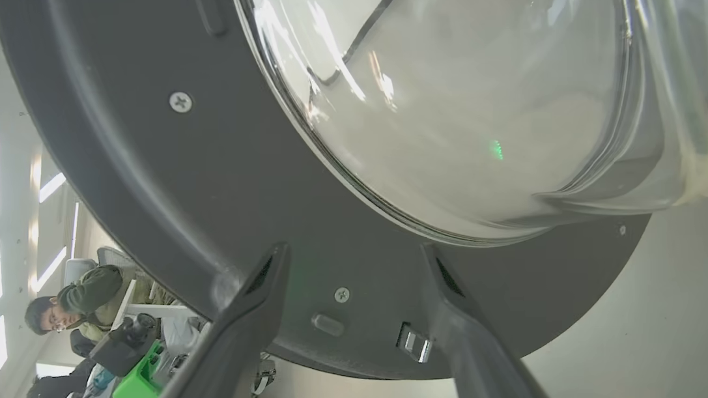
> Compute the depth of point (677, 232) in camera coordinates.
The photo places point (677, 232) at a depth of 44.7 cm.
> Compute the depth of point (633, 337) in camera coordinates.
The photo places point (633, 337) at a depth of 44.1 cm.
> Compute the depth of point (690, 245) in camera coordinates.
The photo places point (690, 245) at a depth of 42.7 cm.
> Compute the depth of point (659, 341) in camera coordinates.
The photo places point (659, 341) at a depth of 41.6 cm.
> Compute the depth of point (652, 395) in camera coordinates.
The photo places point (652, 395) at a depth of 40.1 cm.
